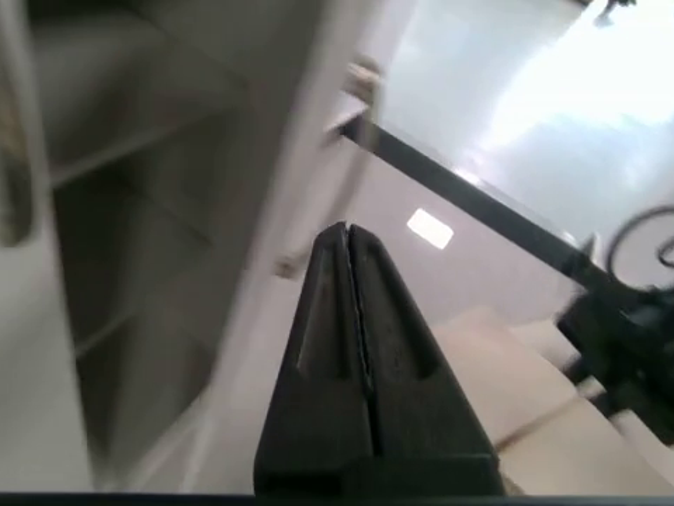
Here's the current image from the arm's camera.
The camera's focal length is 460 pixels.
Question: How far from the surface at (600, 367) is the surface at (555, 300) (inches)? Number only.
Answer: 46.0

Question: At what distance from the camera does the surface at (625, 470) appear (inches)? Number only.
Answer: 11.0

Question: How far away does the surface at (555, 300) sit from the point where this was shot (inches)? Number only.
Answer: 55.7

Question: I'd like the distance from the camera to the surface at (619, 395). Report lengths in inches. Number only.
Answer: 13.1

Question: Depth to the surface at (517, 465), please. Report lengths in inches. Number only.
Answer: 10.8

